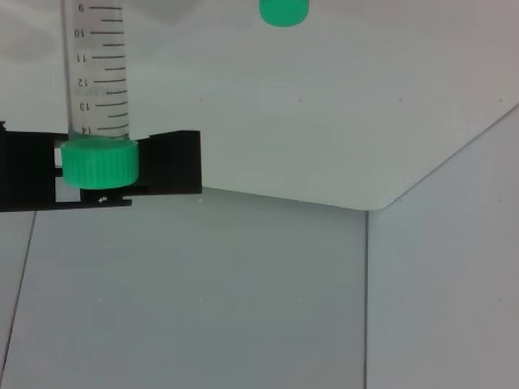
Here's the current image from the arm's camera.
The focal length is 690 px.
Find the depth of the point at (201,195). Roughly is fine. 30 in
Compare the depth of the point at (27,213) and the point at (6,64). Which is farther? the point at (27,213)
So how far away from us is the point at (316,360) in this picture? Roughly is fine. 29 in
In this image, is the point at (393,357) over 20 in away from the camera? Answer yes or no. yes
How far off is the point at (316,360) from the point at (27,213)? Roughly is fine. 13 in
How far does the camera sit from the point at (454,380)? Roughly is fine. 22 in
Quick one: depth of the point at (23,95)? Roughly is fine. 24 in
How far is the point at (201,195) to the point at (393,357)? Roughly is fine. 11 in
